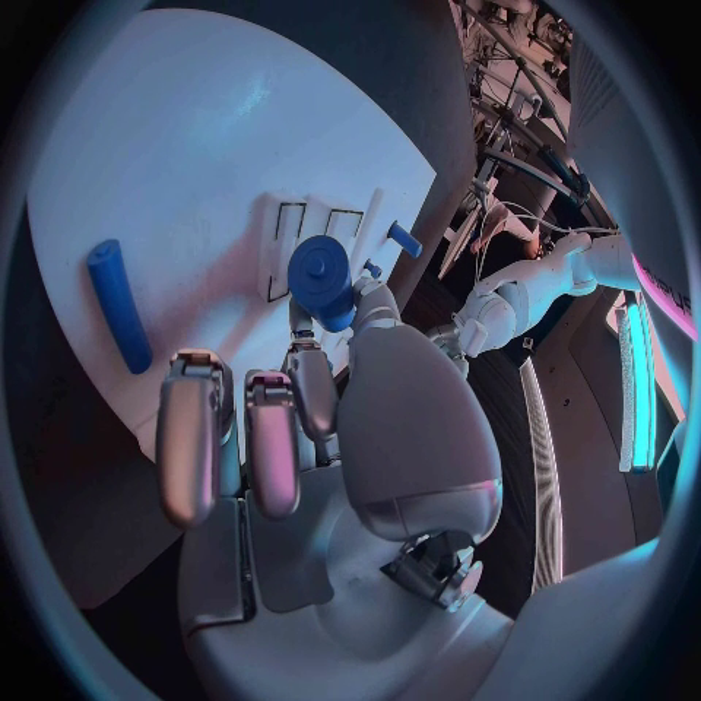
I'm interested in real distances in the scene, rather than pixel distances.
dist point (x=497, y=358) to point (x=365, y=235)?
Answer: 263.8 centimetres
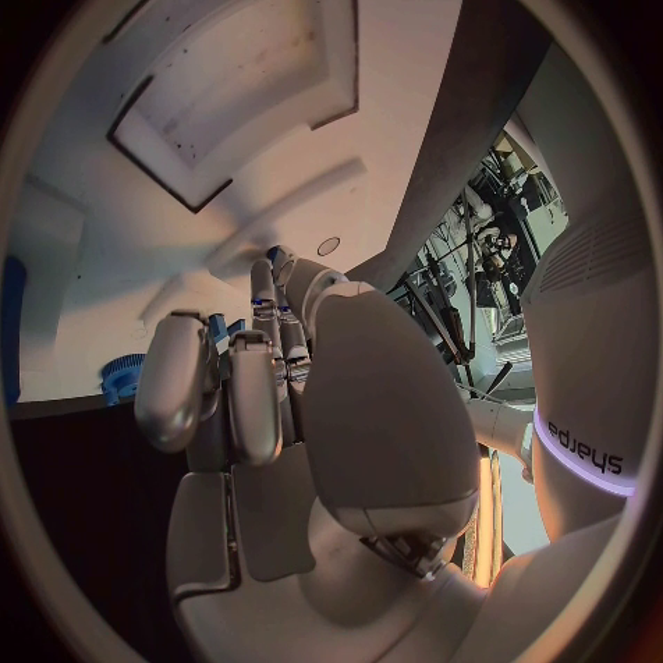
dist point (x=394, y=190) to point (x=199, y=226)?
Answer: 14.5 centimetres
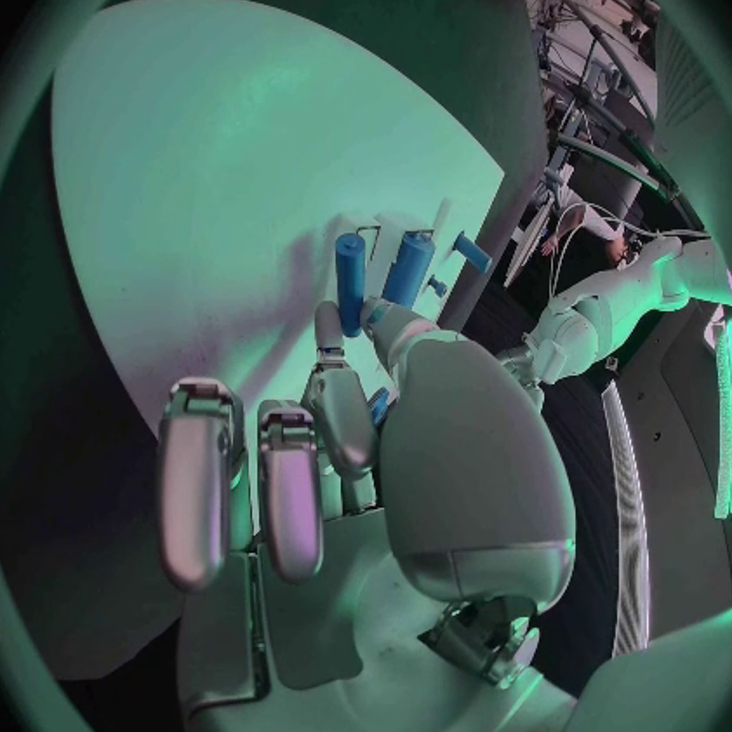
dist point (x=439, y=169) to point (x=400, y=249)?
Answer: 6.8 centimetres
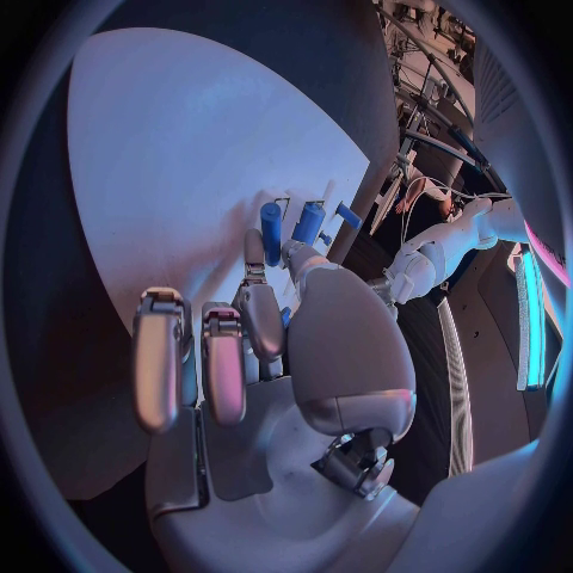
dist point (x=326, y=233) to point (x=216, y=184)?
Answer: 21.8 centimetres
